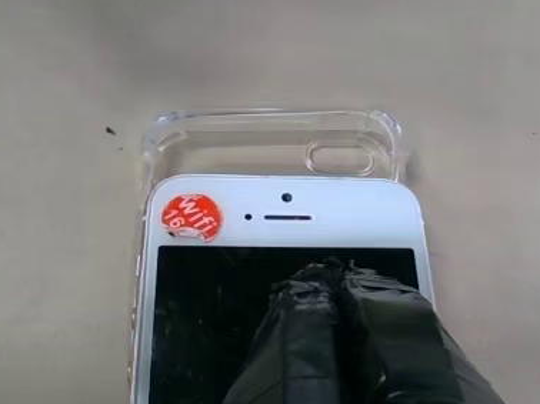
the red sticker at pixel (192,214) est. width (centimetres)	1.2
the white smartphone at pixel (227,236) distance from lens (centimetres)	11.3
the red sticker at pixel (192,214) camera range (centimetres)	11.3
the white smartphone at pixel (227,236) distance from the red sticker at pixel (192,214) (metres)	0.008
